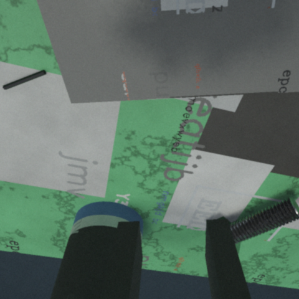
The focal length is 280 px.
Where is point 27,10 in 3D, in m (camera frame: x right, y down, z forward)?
(-0.066, -0.075, 0.158)

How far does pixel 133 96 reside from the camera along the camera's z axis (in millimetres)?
178

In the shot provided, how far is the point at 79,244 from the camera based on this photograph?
0.770 feet

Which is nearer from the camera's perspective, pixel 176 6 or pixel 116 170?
pixel 176 6

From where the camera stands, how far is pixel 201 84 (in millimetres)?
169

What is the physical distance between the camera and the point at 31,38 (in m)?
0.168

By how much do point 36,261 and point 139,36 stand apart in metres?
1.832

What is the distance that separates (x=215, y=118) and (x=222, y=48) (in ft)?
0.178

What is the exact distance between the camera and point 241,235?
0.247 meters

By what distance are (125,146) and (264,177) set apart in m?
0.118

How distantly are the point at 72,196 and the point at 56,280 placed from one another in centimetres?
6.9

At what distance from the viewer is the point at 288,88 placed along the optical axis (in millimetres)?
167

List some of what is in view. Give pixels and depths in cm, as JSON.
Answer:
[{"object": "bolt", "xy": [264, 220], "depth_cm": 23.7}]

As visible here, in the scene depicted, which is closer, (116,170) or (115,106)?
(115,106)

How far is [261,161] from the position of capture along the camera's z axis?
0.219 meters

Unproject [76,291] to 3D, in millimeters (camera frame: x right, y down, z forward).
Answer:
(-51, 100, 203)

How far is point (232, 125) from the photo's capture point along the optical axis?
0.199 metres
